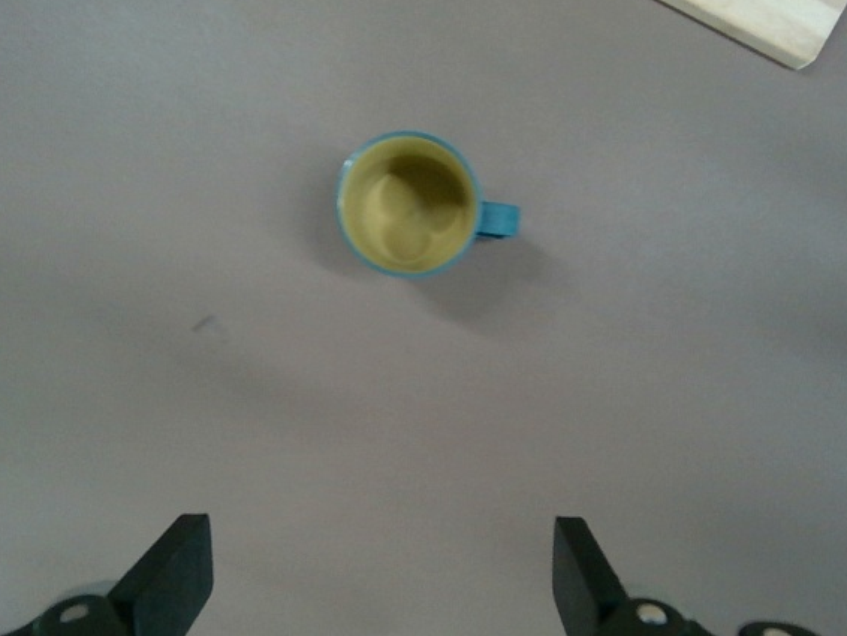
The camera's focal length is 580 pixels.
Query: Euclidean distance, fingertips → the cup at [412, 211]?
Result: 240 mm.
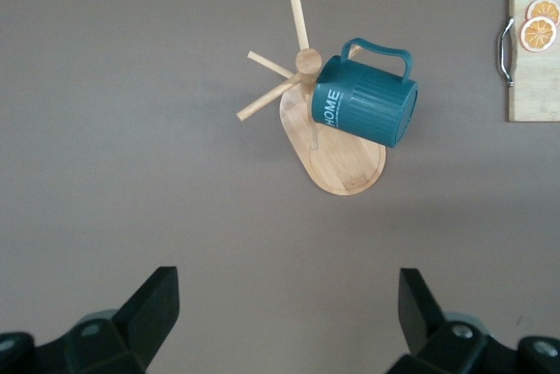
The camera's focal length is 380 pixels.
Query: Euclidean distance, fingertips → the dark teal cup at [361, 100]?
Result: 256 mm.
